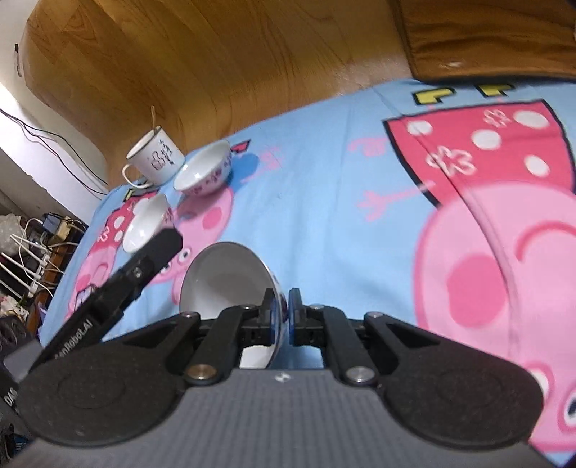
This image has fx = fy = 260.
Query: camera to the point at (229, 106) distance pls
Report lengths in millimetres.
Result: ~448 millimetres
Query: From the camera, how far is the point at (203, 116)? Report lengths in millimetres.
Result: ~476 millimetres
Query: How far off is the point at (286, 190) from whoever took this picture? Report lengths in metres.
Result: ~0.27 metres
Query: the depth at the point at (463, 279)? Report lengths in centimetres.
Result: ~14 centimetres
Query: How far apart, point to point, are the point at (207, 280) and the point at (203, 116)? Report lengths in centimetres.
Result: ~41 centimetres
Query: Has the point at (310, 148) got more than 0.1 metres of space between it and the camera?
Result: Yep
